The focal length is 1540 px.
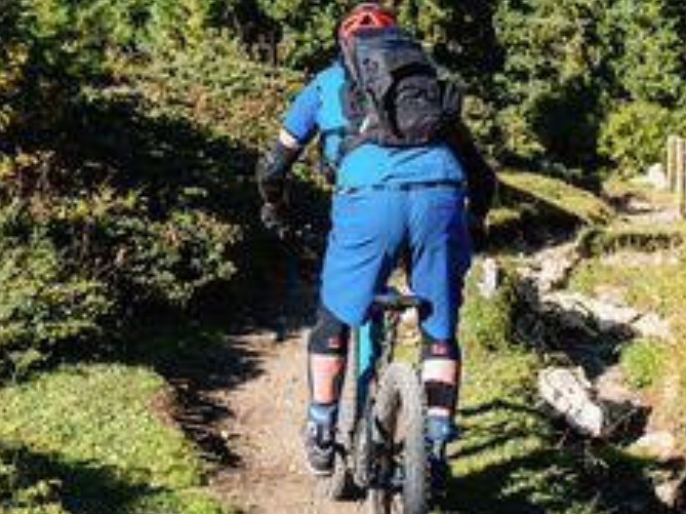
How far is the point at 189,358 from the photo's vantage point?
38.9ft

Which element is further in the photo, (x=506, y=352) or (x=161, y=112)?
(x=161, y=112)

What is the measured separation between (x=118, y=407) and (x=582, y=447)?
3344 mm

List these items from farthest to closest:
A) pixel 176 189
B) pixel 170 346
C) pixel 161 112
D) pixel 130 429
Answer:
pixel 161 112 > pixel 176 189 > pixel 170 346 > pixel 130 429

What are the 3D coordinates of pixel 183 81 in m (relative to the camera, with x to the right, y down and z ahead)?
(-2.06, -2.25, 19.75)

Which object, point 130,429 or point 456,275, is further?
point 130,429

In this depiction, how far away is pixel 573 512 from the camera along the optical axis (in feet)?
27.8

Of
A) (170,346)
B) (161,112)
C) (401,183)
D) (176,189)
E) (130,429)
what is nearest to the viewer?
(401,183)

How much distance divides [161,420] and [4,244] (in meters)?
2.51

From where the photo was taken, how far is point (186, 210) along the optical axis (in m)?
13.6

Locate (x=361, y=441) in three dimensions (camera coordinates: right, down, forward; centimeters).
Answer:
(8, 85, 710)

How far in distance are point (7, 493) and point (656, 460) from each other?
19.5 feet

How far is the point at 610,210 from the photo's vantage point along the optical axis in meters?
26.1

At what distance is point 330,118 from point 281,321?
6.62 meters

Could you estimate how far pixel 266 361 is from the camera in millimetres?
12002

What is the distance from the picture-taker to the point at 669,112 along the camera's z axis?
3270 centimetres

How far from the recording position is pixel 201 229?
13277 mm

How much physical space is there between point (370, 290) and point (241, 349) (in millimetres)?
5701

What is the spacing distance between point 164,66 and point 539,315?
309 inches

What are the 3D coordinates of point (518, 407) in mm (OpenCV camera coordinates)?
(1187, 1022, 10487)

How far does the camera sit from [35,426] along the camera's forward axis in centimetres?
944

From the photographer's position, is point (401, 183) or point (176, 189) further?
point (176, 189)

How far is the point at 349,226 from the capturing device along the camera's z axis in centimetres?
664
